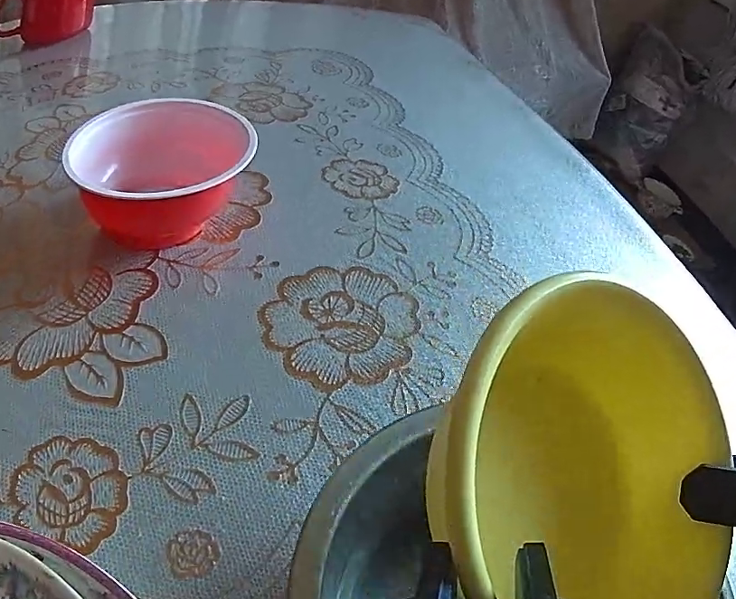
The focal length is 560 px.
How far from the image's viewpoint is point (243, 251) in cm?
32.9

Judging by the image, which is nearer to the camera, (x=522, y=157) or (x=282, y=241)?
(x=282, y=241)

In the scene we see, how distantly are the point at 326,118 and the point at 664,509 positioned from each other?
1.360 feet

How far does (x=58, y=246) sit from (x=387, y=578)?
26.8 centimetres

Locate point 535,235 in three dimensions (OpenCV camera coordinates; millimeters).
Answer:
(128, -52, 418)

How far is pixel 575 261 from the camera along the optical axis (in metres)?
0.41

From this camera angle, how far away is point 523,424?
164mm

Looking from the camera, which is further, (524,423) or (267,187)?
(267,187)

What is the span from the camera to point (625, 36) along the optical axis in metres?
2.26

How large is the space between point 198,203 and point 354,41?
1.474 feet

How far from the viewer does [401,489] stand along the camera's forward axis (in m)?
0.19

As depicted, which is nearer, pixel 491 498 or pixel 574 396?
pixel 491 498

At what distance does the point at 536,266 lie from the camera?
15.24 inches

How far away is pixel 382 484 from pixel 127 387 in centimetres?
13.8

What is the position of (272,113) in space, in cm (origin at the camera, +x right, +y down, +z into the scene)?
(-8.7, -16.2, 46.1)

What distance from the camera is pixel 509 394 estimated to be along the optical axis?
163 mm

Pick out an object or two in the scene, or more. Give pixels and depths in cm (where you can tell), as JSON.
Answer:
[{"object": "yellow bowl", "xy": [577, 451], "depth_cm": 16.9}, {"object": "stainless-steel basin", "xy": [342, 558], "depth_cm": 16.5}, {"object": "floral tablecloth", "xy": [342, 323], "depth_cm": 30.5}, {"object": "red mug", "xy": [47, 1]}]

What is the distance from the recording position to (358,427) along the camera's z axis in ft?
0.85
